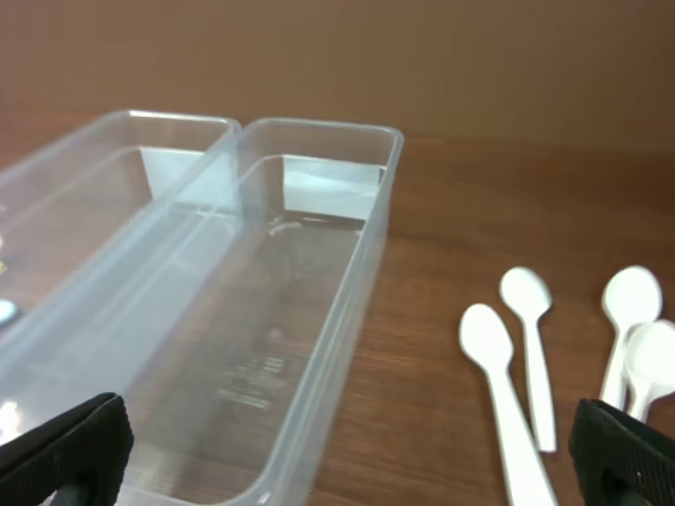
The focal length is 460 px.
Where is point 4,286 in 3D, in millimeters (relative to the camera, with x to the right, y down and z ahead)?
(-274, 27, 381)

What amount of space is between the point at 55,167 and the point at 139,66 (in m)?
0.346

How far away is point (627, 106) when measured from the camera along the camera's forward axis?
532 millimetres

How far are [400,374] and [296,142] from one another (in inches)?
8.46

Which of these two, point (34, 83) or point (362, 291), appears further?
point (34, 83)

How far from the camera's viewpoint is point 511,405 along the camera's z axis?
0.913ft

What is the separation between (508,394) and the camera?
284 mm

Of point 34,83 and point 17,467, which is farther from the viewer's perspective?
point 34,83

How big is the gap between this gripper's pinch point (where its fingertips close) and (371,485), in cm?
17.7

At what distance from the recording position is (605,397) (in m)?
0.283

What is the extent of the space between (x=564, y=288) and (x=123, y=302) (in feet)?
1.158

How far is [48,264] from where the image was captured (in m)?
0.402

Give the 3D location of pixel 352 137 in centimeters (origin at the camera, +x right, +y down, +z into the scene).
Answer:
(1.3, -9.8, 38.5)

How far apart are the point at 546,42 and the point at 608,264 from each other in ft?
0.914

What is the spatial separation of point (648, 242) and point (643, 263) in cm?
3.8

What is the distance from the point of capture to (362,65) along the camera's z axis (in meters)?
0.567

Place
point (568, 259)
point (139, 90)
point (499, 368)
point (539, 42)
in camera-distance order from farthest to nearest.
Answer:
point (139, 90) > point (539, 42) > point (568, 259) > point (499, 368)

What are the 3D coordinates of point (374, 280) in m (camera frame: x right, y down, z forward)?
(0.031, 0.023, 0.380)

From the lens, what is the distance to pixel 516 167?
533 mm

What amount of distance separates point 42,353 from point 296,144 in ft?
0.815

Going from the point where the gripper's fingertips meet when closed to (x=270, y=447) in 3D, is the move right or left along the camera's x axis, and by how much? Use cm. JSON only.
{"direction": "left", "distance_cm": 4.1}

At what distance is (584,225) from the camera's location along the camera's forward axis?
0.436 m

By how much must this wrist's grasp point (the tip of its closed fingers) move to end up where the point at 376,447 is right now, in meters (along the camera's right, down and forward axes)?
(0.020, 0.078, 0.168)

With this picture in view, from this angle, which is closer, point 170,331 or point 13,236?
point 170,331

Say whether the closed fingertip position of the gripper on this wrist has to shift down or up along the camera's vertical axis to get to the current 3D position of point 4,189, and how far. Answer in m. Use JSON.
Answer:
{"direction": "up", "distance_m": 0.079}

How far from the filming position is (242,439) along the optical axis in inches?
10.59

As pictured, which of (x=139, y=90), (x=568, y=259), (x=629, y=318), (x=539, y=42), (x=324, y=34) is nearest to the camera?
(x=629, y=318)
